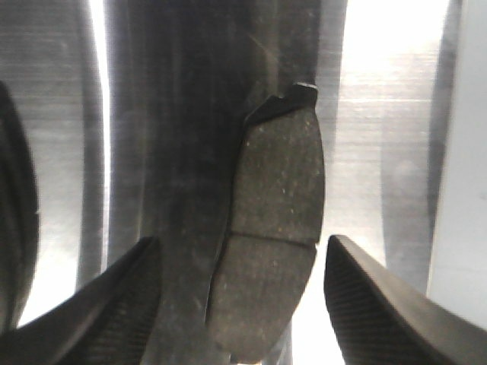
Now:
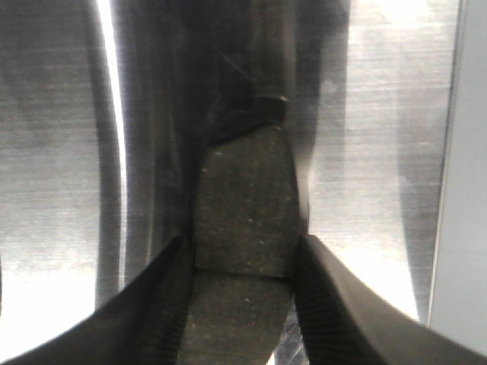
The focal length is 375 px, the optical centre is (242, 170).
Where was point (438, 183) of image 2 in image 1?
[436, 175]
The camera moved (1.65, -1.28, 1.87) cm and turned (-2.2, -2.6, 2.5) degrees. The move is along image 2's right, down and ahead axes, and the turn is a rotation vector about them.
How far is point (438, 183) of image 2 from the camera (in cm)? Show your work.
Match in image 1: (436, 175)
Lens distortion: small
Without the rotation = (436, 175) rotated by (2.2, 2.6, -2.5) degrees = (458, 151)
Shift in y = 151 - 183 = -32 px
Pixels from centre = 151 - 170 = -19 px
Depth = (focal length · move down - pixels from centre · move ahead) / shift = (375 · (-1.28) - (-19) · 1.87) / (-32) = (-480 - (-35.53)) / (-32) = -444.47 / (-32) = 13.9 cm
